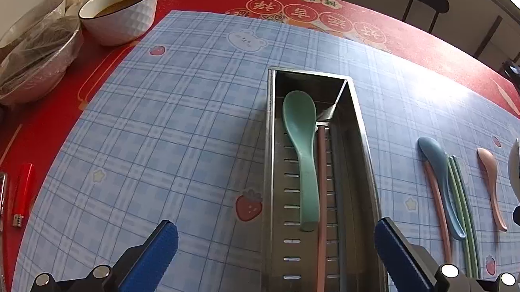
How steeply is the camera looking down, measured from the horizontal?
about 57°
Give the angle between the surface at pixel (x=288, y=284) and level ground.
about 1°
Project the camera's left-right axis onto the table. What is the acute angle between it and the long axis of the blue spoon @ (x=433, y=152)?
about 85°
